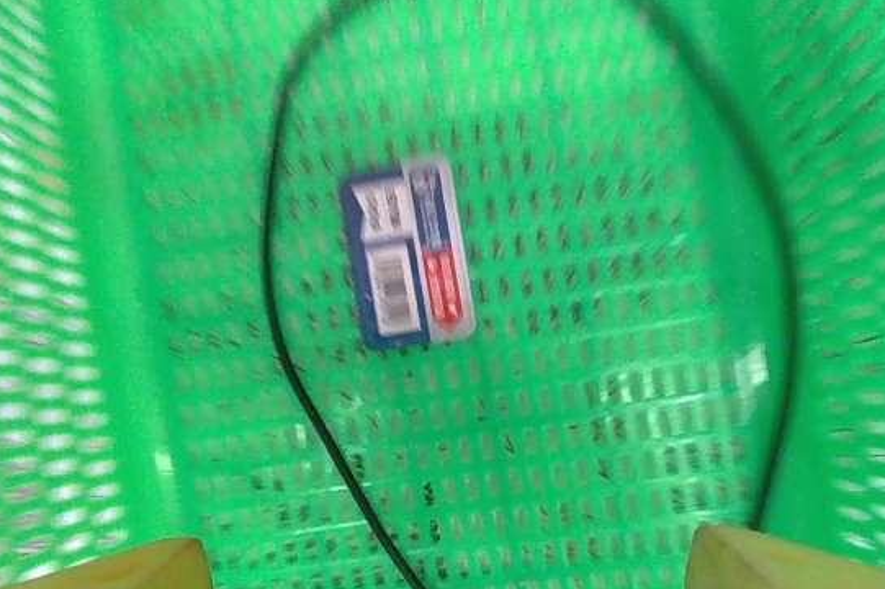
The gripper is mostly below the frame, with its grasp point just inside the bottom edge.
- What's the camera's distance to the label @ (399, 211) (mm)? No need to be exact.
- 192 mm
- L/R offset to the label @ (399, 211) from the tips (mm)? No need to be exact.
- left: 13 mm
- In the eye-in-hand camera, how far vertically is the label @ (399, 211) from the gripper's approach line (mm)? No need to be exact.
- up: 20 mm
